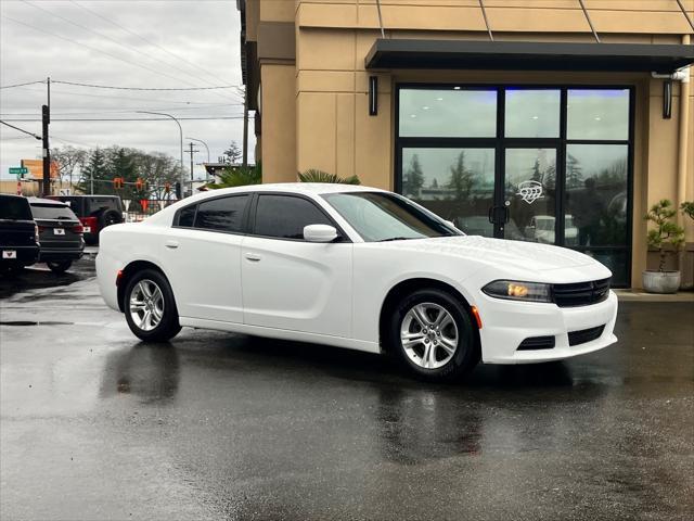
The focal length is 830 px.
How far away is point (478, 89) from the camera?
13984 millimetres

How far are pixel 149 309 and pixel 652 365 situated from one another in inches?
193

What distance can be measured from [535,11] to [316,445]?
10.7 meters

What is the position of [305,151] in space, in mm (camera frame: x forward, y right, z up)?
(13750, -690, 1802)

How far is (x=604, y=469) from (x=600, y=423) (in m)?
0.98

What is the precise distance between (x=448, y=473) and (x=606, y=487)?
2.64 feet

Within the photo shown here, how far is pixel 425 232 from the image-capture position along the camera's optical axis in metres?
7.52

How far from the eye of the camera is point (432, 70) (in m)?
13.6

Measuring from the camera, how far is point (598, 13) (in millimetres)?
13672

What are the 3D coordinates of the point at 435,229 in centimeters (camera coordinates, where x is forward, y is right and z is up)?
(773, 82, 29)

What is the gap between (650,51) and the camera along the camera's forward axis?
1245 centimetres

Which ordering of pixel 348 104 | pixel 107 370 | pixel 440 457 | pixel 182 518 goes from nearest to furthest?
pixel 182 518, pixel 440 457, pixel 107 370, pixel 348 104

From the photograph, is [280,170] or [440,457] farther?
[280,170]

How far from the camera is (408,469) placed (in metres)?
4.50

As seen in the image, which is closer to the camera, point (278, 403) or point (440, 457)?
point (440, 457)

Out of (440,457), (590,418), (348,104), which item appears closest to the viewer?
(440,457)

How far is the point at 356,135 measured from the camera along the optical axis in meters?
13.7

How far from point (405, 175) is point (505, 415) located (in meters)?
8.78

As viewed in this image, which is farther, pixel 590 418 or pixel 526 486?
pixel 590 418

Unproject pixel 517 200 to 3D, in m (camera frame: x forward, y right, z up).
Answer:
(14.02, 2.88, 1.01)

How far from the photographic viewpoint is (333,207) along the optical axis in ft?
24.1

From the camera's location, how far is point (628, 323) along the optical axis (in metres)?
10.1

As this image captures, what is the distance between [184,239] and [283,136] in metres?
7.68
